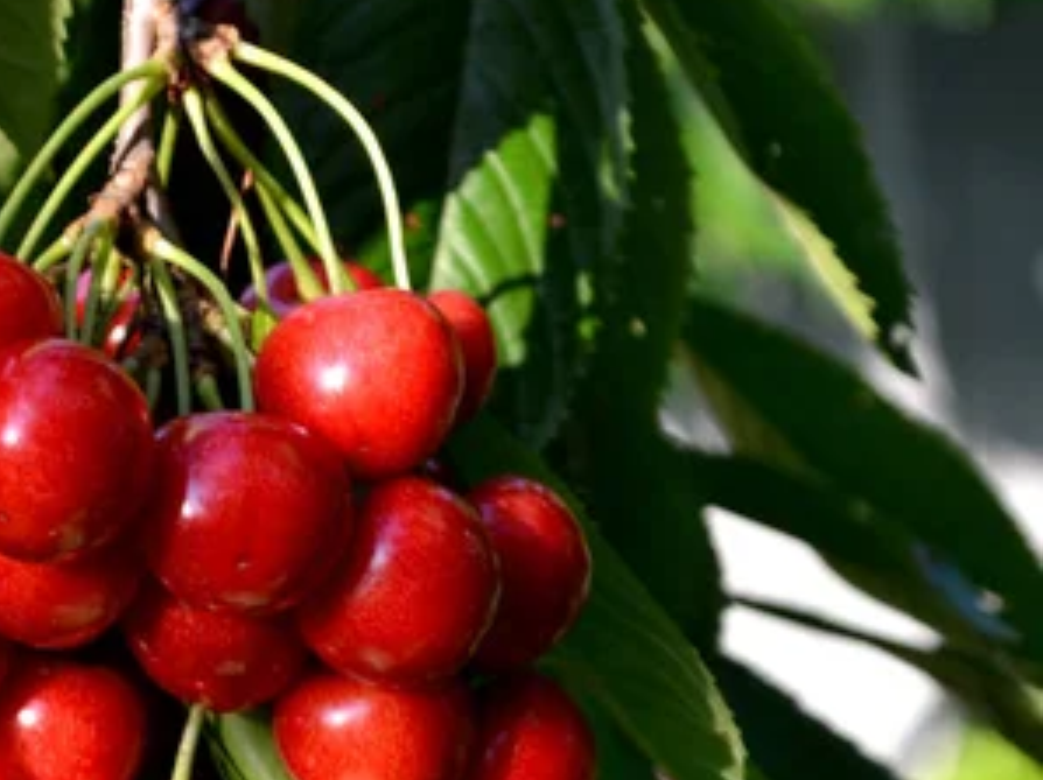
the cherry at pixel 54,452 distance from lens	39.2 centimeters
